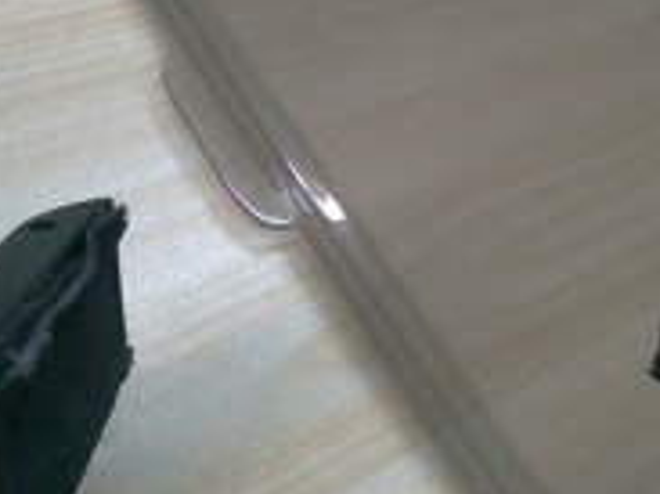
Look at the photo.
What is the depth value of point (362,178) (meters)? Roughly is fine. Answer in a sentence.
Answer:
Point (362,178) lies at roughly 0.17 m from the camera.
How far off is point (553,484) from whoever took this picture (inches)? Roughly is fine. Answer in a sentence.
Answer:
Along the camera's viewing axis, point (553,484) is 6 in out.
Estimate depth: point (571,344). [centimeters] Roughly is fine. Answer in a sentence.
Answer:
Along the camera's viewing axis, point (571,344) is 17 cm out.
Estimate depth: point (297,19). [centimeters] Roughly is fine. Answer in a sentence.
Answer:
The camera sees point (297,19) at a depth of 18 cm.
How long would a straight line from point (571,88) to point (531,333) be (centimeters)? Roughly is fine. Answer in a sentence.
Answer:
The distance from point (571,88) to point (531,333) is 8 cm.
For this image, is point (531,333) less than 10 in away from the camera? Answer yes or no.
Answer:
yes
